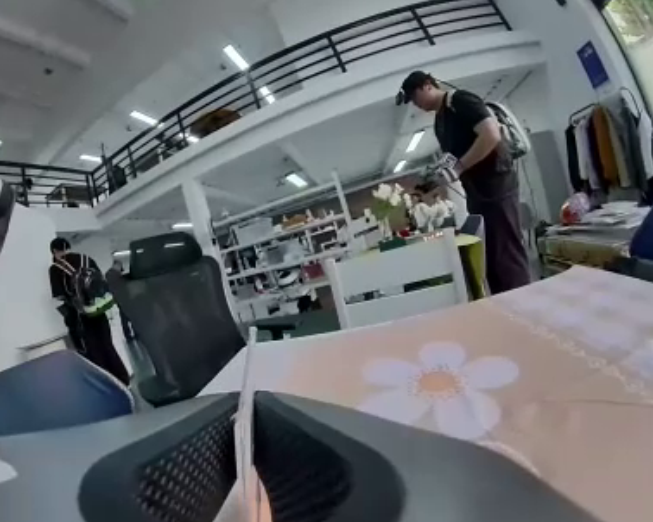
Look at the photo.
1. the surface at 144,308 vs the surface at 190,275, which is further away
Options: the surface at 190,275 | the surface at 144,308
the surface at 190,275
2. is the surface at 394,45 more distant from the lens than the surface at 133,142
Options: Yes | No
No
3. Let me know the depth of the surface at 361,118.
Options: 3.7 m | 7.1 m
3.7 m
4. How far away does the surface at 183,121 sit from the point where this was shot?
Options: 10.1 m | 3.8 m | 2.3 m | 6.2 m
3.8 m
5. What's the range from the camera to the surface at 128,61?
Options: 3.4 m | 9.3 m | 5.6 m
3.4 m
6. Measure how far the surface at 394,45 and the surface at 128,61 are from each other.
Options: 4.8 m | 2.7 m
4.8 m
